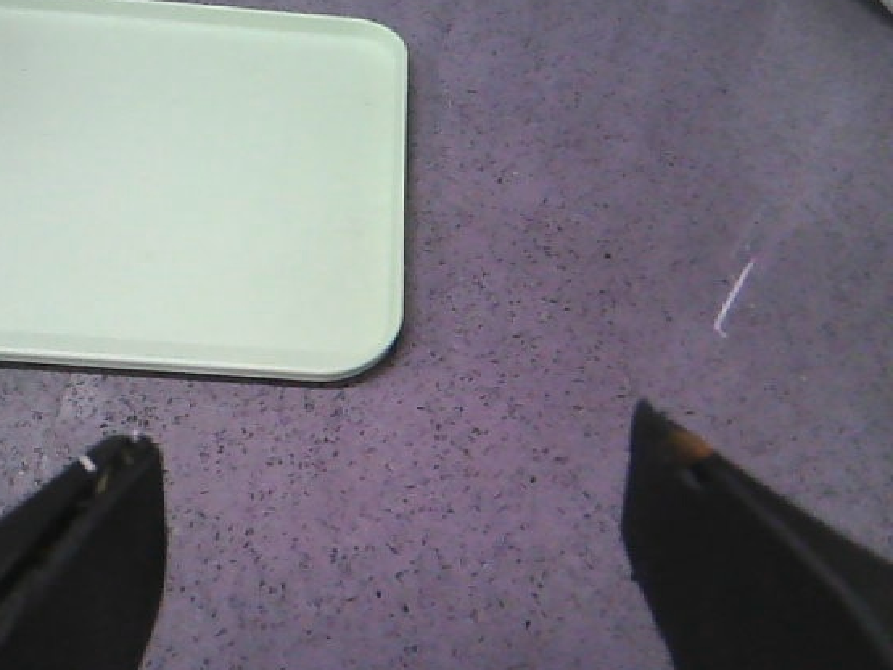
- to reach the tray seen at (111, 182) do the jaws go right? Return a boolean.
- False
- would 60 cm of forward travel leave the gripper short of the tray
Return a boolean.
- False
